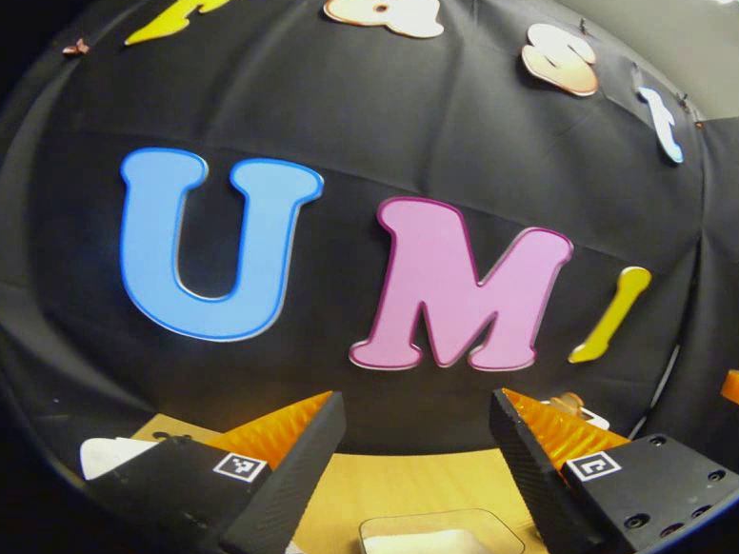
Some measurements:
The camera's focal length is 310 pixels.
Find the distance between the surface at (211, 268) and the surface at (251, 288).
The distance is about 2.9in.
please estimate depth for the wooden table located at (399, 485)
Looks like 19.1in.
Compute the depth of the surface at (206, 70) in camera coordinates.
13.7in, roughly.
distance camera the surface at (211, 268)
16.5in from the camera.
